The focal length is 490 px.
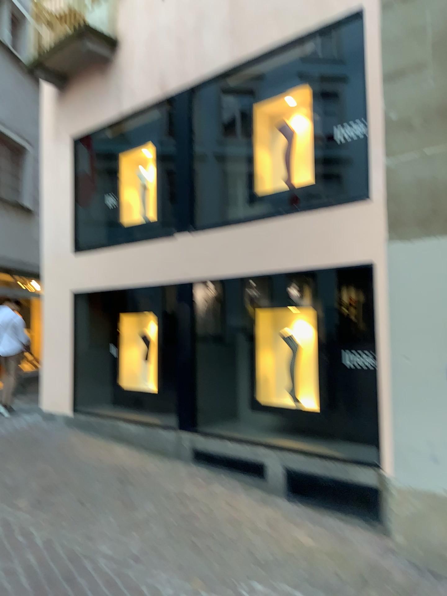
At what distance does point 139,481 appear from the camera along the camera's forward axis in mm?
4902

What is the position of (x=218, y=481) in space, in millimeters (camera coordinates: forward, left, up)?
(4895, 37, -1885)

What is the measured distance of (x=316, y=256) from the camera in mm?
4449

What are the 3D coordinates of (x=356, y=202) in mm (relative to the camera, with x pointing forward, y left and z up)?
(4262, -1152, 767)

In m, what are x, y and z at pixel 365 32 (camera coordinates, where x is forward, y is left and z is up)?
(4.25, -1.23, 2.23)

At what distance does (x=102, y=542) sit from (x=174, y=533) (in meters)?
0.56

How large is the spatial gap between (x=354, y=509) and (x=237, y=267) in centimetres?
243

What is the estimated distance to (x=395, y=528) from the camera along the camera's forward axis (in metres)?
3.70

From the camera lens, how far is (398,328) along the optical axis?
3.78 meters

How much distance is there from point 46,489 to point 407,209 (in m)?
4.05

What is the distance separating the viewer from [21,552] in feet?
11.6

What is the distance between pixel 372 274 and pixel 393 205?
0.57 meters

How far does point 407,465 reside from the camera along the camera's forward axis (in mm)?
3654

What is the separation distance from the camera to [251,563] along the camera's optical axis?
11.6 feet

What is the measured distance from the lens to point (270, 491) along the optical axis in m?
4.64

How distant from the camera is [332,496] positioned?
169 inches

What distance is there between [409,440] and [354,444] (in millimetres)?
905
